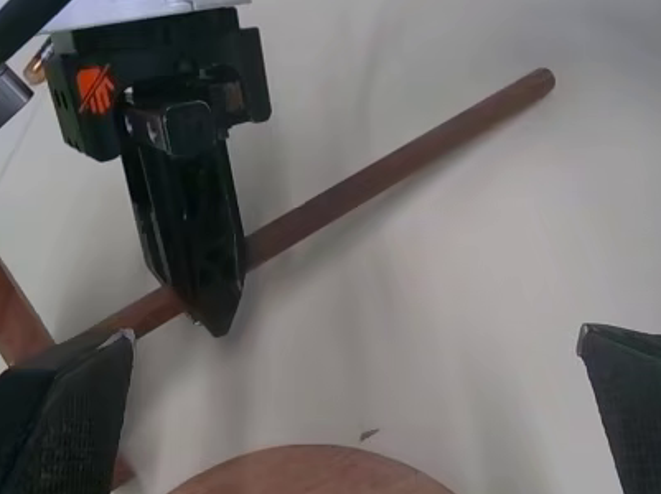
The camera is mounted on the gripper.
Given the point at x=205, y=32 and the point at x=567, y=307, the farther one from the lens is the point at x=567, y=307.
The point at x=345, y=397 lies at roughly 22.4 centimetres from the camera.
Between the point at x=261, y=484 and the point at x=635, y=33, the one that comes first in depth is the point at x=261, y=484.
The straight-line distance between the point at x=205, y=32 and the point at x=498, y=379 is 14.1 centimetres.
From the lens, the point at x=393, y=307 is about 24.4 centimetres away.
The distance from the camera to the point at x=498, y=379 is 21.2 centimetres.
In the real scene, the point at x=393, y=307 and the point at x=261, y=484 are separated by 8.2 centimetres, point to point.
